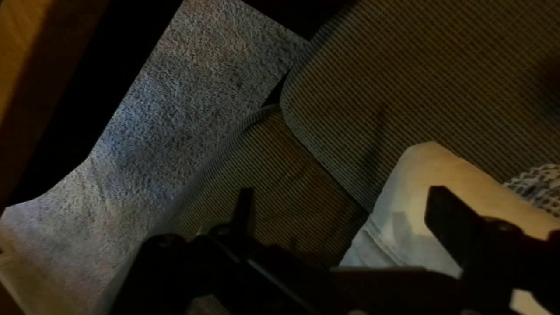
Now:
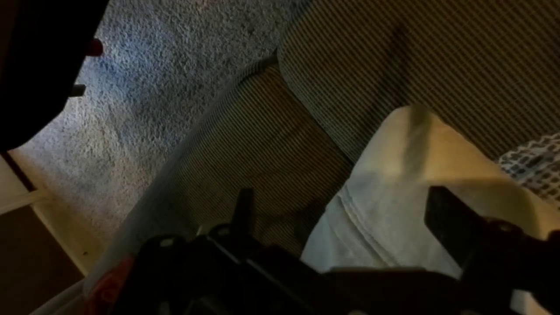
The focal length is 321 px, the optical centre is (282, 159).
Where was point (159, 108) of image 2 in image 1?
[145, 160]
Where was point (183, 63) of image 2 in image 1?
[171, 115]
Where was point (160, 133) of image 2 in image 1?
[145, 185]
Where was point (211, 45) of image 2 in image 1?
[200, 98]
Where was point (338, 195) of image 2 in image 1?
[364, 228]
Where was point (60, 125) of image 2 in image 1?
hidden
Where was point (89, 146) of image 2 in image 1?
[67, 202]
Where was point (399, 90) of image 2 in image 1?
[398, 132]
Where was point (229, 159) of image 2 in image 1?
[234, 204]
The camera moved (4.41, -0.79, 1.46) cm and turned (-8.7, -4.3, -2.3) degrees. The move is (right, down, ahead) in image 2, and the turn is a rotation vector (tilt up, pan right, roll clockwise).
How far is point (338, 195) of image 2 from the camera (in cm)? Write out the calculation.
Same point in image 1: (364, 228)
Lens distortion: small
With the camera's turn undone = (364, 228) rotated by (8.7, 4.3, 2.3) degrees = (386, 183)
Parallax in x = 386 - 338 = 48 px
Pixels from centre = 386 - 282 = 104 px
Depth = (focal length * move right - pixels from centre * move ahead) / parallax = (321 * 4.41 - 104 * 1.46) / 48 = (1415.61 - 151.84) / 48 = 1263.77 / 48 = 26.3 cm
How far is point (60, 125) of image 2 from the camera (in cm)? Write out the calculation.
Same point in image 1: hidden, so can't triangulate
Estimated depth ~ 143.2 cm
